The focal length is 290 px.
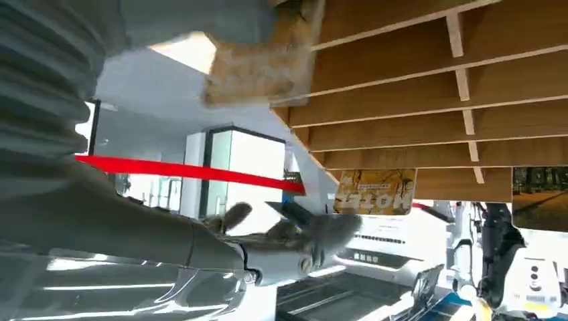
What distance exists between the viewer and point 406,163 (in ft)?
0.61

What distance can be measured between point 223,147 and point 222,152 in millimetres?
59

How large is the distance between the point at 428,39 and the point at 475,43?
0.02 meters

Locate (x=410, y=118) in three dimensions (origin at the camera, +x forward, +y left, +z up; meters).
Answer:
(0.166, -0.073, 0.026)

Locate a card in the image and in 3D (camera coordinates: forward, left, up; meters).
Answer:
(374,192), at (0.195, -0.061, -0.020)

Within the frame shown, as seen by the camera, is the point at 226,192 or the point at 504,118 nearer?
the point at 504,118

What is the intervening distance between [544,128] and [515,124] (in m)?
0.01

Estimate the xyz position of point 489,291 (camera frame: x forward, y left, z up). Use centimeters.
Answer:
(163.6, -117.5, -73.3)

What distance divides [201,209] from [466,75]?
12.518ft

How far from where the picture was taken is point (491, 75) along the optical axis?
0.414 feet

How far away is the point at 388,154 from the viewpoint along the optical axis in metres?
0.20

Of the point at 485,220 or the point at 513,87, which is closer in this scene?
the point at 513,87

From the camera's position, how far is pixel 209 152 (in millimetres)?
3727

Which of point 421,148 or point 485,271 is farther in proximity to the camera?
point 485,271

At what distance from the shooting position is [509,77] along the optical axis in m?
0.12

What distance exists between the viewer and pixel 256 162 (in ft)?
12.19

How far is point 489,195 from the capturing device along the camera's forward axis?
0.595ft

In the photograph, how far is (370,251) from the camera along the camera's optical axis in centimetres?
755.3
